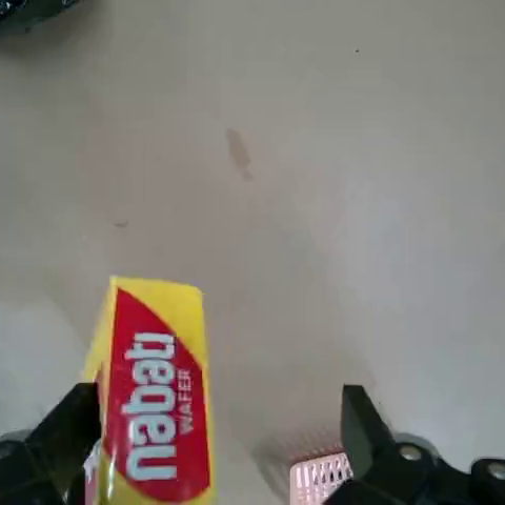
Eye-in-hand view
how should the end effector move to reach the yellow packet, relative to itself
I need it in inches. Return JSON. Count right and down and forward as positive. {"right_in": -0.9, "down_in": -0.8, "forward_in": -1.0}
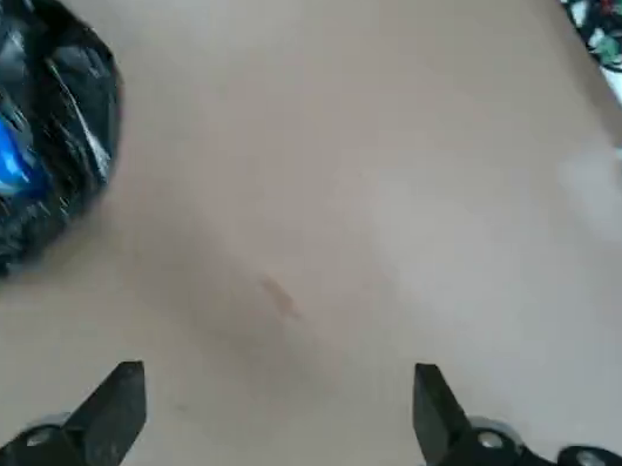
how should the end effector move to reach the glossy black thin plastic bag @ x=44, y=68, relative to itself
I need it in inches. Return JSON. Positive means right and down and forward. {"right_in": -9.9, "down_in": -6.4, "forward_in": 11.8}
